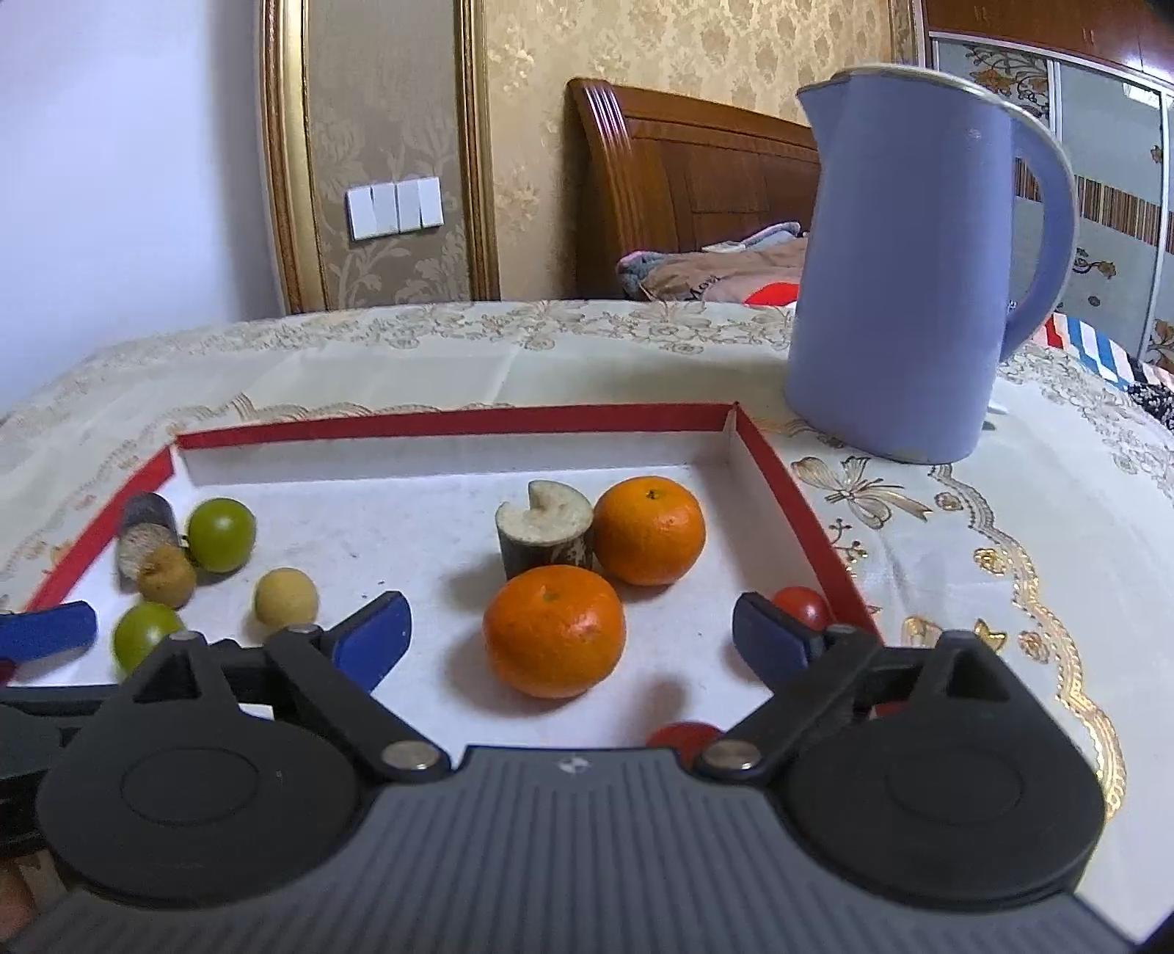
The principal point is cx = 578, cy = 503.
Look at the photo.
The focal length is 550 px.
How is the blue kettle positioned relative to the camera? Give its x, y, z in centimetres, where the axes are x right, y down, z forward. (18.5, -7.1, 26.0)
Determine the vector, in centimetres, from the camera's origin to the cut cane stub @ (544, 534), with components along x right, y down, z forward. (-0.9, 2.4, 18.2)
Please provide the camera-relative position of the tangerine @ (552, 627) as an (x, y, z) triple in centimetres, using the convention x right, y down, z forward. (-0.6, 4.7, 15.2)
